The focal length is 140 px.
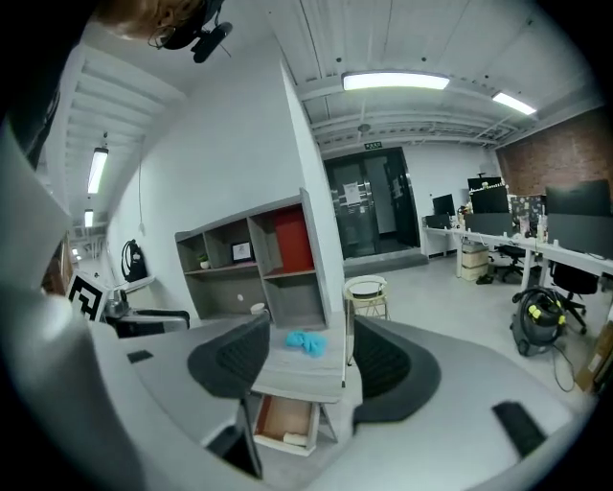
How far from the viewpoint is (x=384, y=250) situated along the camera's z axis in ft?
10.722

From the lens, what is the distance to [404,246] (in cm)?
318.9

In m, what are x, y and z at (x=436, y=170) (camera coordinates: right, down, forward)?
(2.982, -1.770, 2.536)

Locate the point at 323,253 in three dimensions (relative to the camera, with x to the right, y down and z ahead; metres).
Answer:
(0.070, 0.047, 0.768)

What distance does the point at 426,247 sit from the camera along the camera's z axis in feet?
9.312

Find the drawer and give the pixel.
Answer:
(285, 421)

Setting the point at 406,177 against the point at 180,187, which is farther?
the point at 406,177

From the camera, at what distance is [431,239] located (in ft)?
9.133

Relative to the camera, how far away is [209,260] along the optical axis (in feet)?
2.282

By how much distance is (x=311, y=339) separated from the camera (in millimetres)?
506

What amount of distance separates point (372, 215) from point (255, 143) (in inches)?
120.52

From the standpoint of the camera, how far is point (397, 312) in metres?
1.557

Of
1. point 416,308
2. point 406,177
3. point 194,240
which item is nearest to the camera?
point 194,240

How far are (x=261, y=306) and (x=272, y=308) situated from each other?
0.391 feet

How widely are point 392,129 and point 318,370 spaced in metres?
3.864

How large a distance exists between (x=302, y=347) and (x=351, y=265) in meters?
2.949

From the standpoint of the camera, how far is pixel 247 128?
0.673 m

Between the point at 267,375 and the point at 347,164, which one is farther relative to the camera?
the point at 347,164
